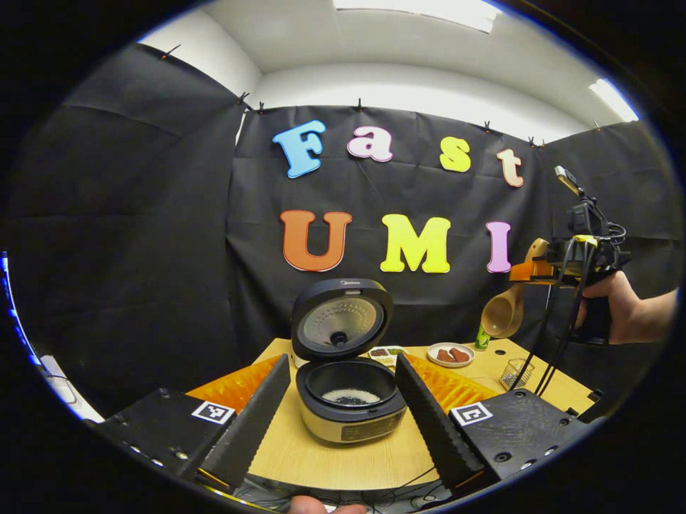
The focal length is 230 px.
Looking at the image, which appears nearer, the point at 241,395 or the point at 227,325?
the point at 241,395

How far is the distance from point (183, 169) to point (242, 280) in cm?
59.4

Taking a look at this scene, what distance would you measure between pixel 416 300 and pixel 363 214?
50.1cm

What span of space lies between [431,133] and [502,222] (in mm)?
634

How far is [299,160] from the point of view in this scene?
952 mm

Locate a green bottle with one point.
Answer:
(482,337)

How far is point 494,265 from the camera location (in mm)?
956

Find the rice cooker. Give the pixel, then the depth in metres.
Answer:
(349, 400), 0.426 metres

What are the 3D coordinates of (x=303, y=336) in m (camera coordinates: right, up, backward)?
(-0.082, -0.184, -0.436)

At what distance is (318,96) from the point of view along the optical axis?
0.958 meters

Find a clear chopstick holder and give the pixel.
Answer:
[511,373]

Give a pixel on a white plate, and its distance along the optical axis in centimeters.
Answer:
[450, 354], 72.1 centimeters

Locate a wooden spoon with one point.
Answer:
(503, 310)

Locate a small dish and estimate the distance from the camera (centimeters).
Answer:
[386,354], 76.0 centimeters

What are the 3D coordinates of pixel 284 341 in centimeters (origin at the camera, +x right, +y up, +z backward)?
(-24.6, -39.4, -86.0)

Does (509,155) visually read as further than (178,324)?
Yes

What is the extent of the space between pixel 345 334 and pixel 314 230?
0.597 metres

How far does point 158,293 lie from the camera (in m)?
0.577

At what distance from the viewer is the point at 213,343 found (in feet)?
2.577

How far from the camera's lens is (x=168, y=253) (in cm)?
62.6

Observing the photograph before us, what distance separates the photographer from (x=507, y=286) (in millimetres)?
931

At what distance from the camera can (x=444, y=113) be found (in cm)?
99.5
